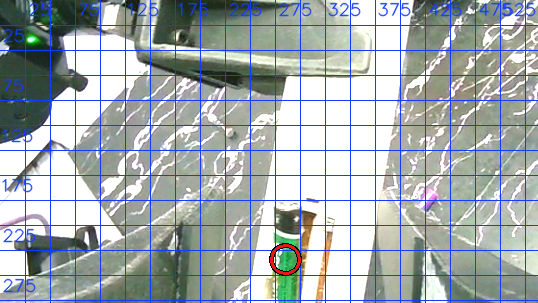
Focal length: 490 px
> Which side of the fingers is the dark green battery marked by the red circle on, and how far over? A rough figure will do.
left 5 mm
